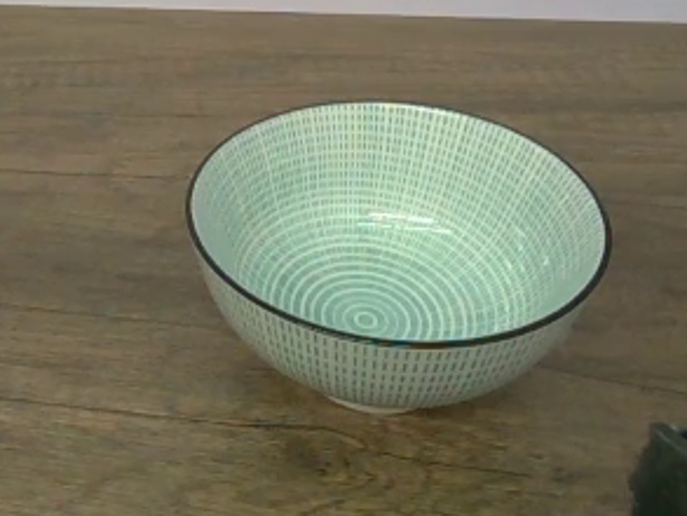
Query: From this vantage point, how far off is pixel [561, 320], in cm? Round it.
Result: 22 cm.
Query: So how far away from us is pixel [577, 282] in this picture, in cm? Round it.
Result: 24 cm.
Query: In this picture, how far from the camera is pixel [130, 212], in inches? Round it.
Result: 13 in.
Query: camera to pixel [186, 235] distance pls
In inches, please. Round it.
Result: 13 in.
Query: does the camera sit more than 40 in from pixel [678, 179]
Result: No.
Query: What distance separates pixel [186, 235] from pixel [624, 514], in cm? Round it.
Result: 17 cm.
